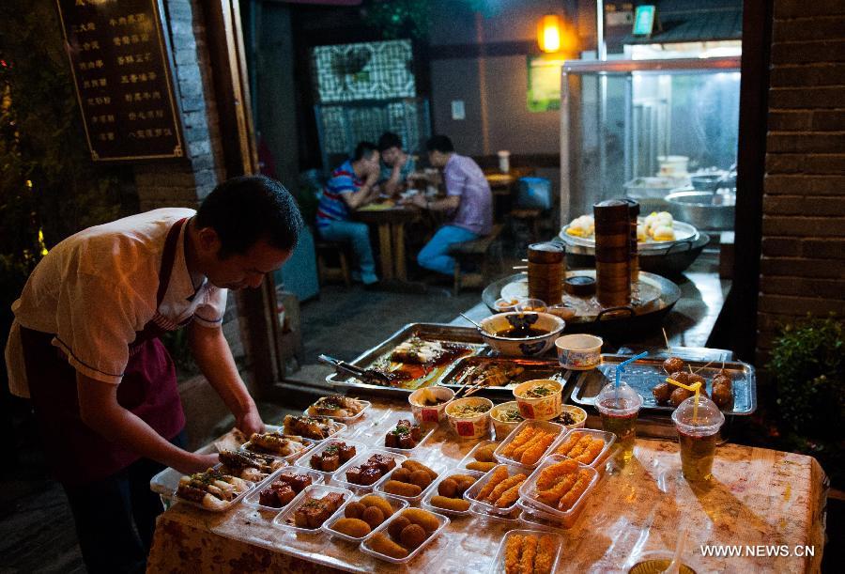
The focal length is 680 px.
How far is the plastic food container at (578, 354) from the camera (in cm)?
312.7
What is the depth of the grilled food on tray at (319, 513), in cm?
238.3
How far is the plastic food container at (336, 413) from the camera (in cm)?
307.7
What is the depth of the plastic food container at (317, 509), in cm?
247.7
